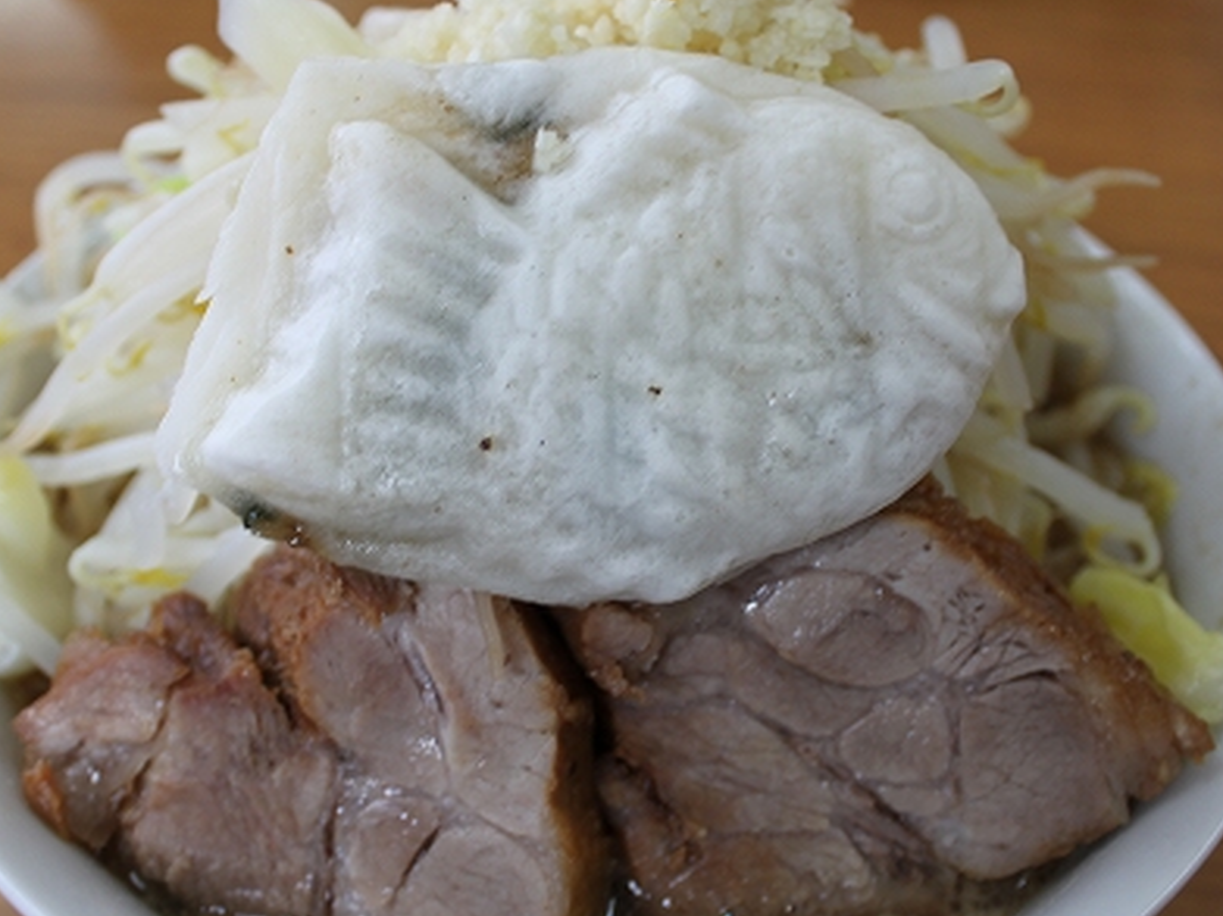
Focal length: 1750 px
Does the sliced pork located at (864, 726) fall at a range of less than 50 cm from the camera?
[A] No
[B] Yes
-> [B]
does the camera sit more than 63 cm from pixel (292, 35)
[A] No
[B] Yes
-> [A]
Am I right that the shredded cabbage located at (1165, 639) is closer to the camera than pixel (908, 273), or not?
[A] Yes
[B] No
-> [B]
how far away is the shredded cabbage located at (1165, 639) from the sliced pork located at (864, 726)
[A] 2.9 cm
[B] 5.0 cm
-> [B]
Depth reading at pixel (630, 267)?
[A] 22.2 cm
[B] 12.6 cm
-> [A]
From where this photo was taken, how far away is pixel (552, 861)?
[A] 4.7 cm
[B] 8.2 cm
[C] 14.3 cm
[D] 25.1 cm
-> [D]
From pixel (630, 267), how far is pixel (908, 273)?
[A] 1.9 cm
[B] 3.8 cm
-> [B]
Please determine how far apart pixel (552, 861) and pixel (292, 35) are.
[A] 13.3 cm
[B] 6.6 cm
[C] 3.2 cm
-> [A]
